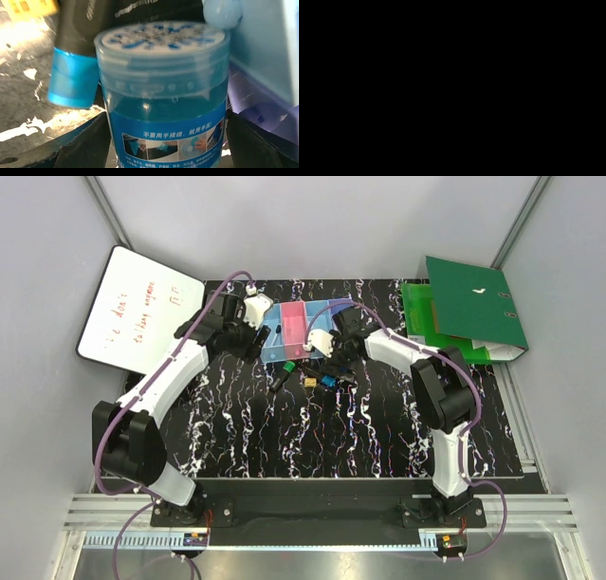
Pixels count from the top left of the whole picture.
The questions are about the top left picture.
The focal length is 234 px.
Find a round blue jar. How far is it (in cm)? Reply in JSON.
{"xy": [162, 114], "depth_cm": 10.0}
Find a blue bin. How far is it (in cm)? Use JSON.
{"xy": [263, 13], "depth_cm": 8.4}
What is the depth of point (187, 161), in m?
0.11
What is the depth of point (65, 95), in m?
0.13
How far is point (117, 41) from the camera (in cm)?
10.6
